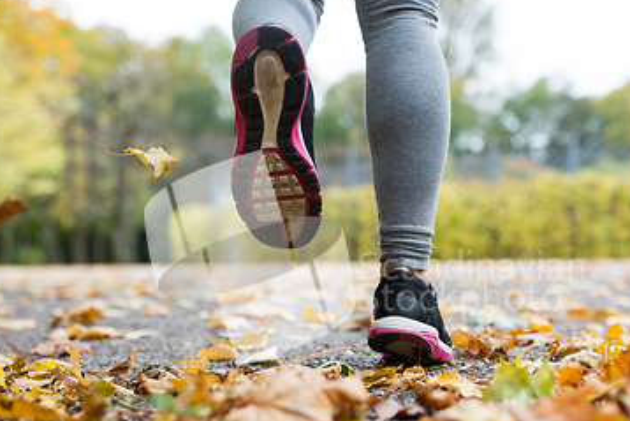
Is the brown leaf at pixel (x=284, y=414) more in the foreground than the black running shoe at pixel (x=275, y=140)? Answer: Yes
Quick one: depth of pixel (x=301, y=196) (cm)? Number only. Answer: 91.5
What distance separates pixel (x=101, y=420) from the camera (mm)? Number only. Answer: 678
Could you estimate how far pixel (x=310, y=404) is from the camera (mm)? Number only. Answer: 639
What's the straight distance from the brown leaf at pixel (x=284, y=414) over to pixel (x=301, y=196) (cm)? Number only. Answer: 35.5
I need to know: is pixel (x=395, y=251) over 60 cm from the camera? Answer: Yes
